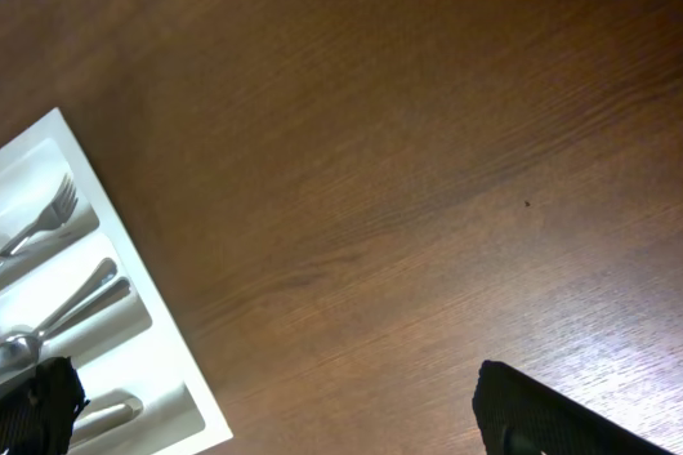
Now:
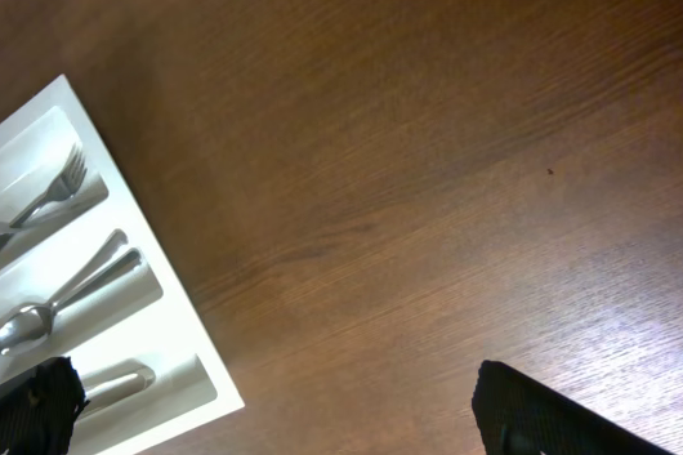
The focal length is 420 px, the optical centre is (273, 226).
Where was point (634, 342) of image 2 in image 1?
[613, 369]
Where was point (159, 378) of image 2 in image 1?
[146, 408]
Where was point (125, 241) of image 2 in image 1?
[115, 270]
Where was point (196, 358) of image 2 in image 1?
[184, 387]
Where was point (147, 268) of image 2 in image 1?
[136, 297]
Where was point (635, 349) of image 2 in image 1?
[615, 376]
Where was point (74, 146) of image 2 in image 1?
[65, 176]
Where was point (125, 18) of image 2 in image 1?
[119, 54]
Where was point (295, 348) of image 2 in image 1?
[284, 377]
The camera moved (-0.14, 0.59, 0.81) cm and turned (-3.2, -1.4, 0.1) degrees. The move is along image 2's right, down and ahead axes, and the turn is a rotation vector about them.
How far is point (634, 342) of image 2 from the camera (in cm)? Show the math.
Match in image 1: (613, 369)
Lens distortion: small
Without the rotation = (613, 369) rotated by (3.2, 1.4, -0.1) degrees = (624, 345)
Disparity in x = 624 − 634 = -10 px
Pixels from centre = 624 − 273 = 351 px
Depth = (focal length × move right − pixels from centre × move ahead) ÷ disparity = (420 × (-0.14) − 351 × 0.81) ÷ (-10) = (-58.8 − 284.31) ÷ (-10) = -343.11 ÷ (-10) = 34.3 cm
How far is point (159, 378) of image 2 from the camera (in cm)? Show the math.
Match in image 1: (146, 408)
Lens distortion: small
Without the rotation = (146, 408) rotated by (3.2, 1.4, -0.1) degrees = (160, 380)
Disparity in y = 380 − 378 = 2 px, too small to triangulate
Depth ≈ 42.8 cm
